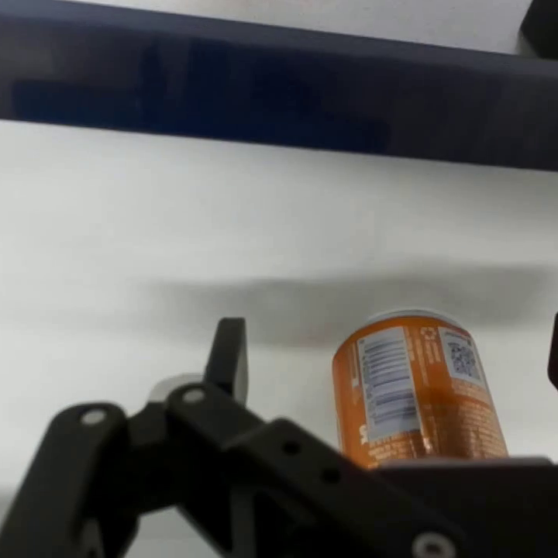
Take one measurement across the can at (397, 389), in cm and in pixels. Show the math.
True size ≈ 5.8 cm
Edge pixels: (334, 396), (486, 380)
Size in the image = sqrt((486 - 334)^2 + (396 - 380)^2) = 153 px
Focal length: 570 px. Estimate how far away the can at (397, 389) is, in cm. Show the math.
Distance from the camera = focal length * true size / size in the image = 570 * 5.8 / 153 = 21.6 cm
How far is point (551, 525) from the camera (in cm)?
8.1
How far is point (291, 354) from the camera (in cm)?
23.0
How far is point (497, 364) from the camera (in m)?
0.24
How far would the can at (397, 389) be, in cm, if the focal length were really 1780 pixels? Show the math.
Distance from the camera = focal length * true size / size in the image = 1780 * 5.8 / 153 = 67.5 cm
